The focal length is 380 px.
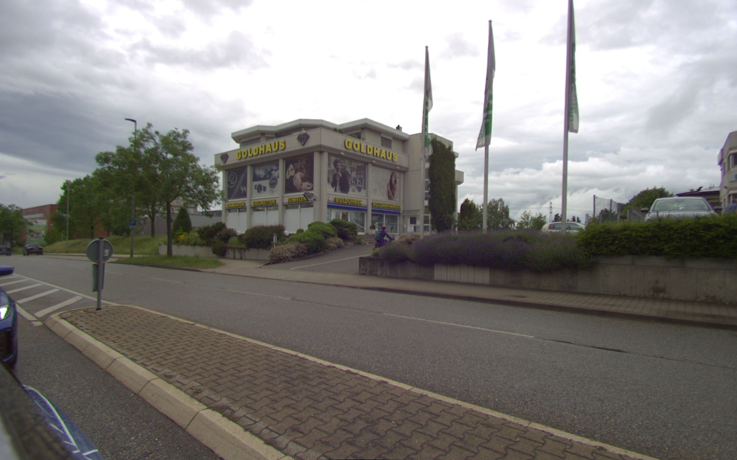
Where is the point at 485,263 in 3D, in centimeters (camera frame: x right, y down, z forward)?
(382, 105, 1190)

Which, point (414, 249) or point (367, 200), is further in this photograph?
point (367, 200)

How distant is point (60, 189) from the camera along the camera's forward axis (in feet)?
221

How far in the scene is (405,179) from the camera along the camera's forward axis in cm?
4249

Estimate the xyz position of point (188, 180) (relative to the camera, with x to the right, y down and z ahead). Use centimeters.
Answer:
(-1235, -331, 2713)

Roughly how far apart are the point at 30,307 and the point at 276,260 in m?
14.0

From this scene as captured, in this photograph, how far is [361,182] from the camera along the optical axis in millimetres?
37227

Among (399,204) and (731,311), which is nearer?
(731,311)

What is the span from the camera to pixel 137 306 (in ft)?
28.0

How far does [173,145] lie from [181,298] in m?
17.2

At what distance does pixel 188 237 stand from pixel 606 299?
118 feet

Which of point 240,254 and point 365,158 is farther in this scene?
point 365,158

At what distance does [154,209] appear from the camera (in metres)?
49.8

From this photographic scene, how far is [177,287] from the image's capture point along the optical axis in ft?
40.8

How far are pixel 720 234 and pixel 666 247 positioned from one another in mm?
1009

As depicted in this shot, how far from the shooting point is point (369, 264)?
15111 mm

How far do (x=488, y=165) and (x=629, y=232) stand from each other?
4.87m

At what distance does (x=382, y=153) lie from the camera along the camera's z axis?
38496mm

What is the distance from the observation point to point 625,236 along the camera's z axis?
9735 mm

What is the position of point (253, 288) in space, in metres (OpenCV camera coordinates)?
(-3.48, 1.86, 12.19)

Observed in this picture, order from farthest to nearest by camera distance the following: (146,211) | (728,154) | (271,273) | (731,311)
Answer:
(146,211), (728,154), (271,273), (731,311)

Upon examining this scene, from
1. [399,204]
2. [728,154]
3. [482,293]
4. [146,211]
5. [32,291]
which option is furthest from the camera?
[146,211]

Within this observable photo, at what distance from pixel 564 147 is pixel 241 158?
1339 inches
